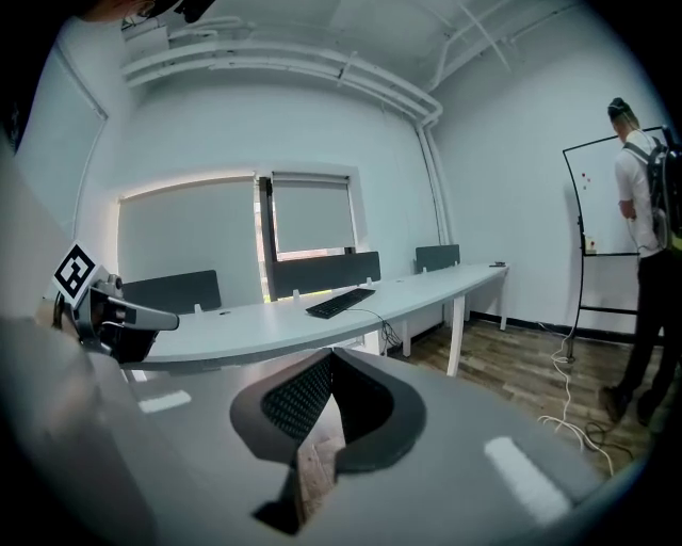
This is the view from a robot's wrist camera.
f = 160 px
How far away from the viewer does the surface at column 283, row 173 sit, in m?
I'd say 1.170 m.
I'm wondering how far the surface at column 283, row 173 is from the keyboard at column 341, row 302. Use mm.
1139 mm or so.
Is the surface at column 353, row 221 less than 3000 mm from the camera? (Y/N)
Y
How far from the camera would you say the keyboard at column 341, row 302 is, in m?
Roughly 0.731 m from the viewpoint.
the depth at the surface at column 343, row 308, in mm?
662 mm from the camera.
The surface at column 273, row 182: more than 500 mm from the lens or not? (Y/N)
Y
